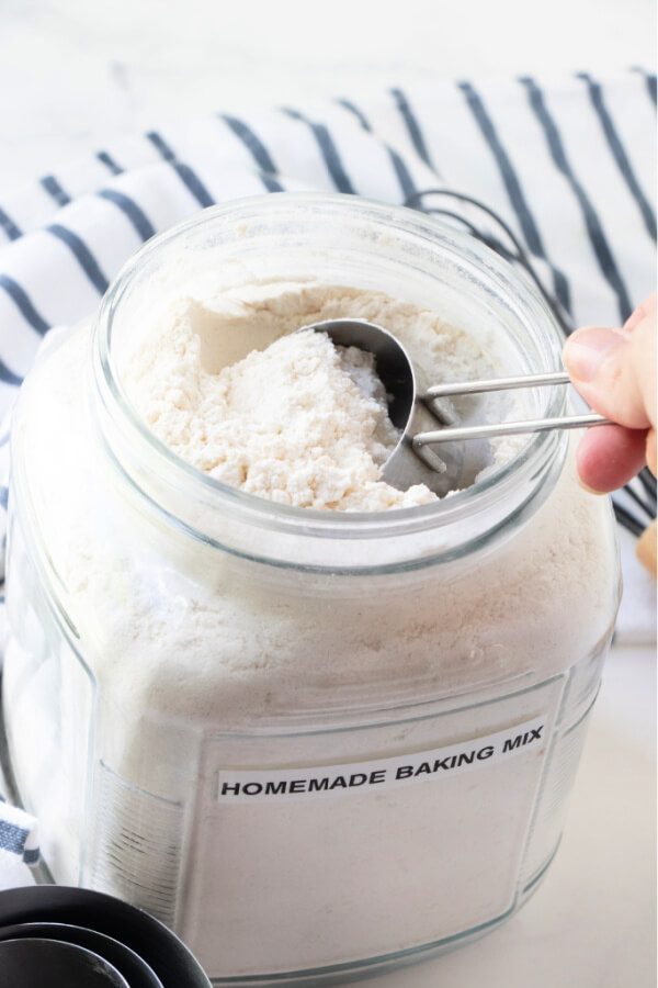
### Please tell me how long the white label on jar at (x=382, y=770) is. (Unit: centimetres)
Approximately 8.4 centimetres

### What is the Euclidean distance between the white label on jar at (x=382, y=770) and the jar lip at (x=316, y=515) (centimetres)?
Approximately 7.6 centimetres

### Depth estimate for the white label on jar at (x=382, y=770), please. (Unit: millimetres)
Approximately 467 millimetres

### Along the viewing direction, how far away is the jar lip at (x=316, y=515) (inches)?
Approximately 17.0 inches

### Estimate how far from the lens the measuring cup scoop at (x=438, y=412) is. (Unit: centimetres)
Approximately 50.5 centimetres

